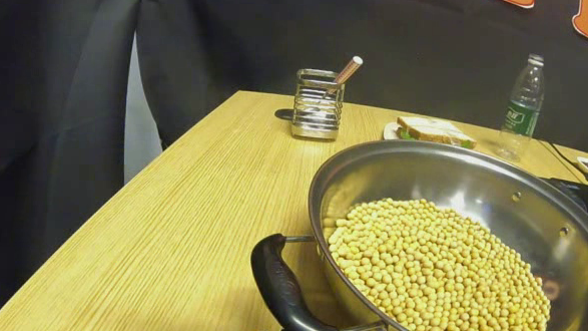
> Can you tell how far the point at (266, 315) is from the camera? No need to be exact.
188 millimetres
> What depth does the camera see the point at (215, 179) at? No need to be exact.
343 millimetres
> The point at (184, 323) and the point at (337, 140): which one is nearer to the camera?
the point at (184, 323)
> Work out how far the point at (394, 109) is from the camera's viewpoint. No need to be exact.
767 millimetres
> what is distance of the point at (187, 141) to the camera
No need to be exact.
421 millimetres
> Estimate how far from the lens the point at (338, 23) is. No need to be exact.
683 millimetres
